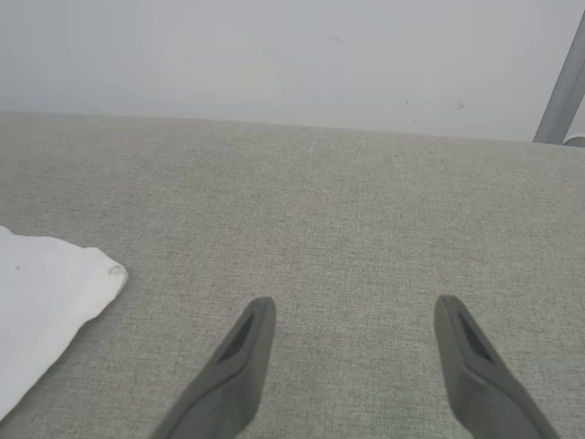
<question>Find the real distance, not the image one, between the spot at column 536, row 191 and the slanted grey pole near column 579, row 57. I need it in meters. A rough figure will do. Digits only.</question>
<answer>0.32</answer>
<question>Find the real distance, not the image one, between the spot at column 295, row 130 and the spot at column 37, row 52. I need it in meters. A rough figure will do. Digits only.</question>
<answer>0.37</answer>
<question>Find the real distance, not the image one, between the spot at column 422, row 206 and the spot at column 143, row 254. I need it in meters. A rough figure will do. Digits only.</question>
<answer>0.17</answer>
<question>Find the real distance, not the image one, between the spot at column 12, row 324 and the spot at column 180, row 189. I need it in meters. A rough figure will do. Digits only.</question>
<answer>0.12</answer>
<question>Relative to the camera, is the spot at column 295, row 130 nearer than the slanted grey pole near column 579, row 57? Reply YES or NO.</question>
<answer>YES</answer>
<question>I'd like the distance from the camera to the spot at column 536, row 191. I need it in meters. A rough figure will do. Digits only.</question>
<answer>0.26</answer>
